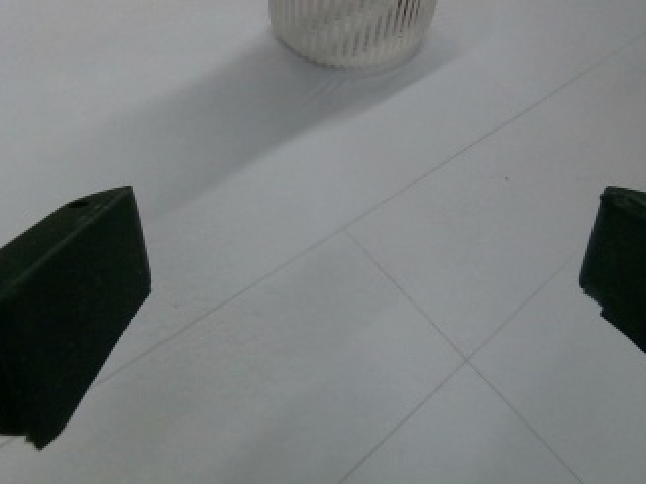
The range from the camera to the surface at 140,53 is 299 millimetres.
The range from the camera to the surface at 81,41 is 299 millimetres.
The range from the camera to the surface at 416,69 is 321 millimetres.
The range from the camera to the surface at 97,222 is 74 millimetres.
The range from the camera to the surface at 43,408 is 62 millimetres.
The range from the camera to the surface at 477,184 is 266 millimetres.
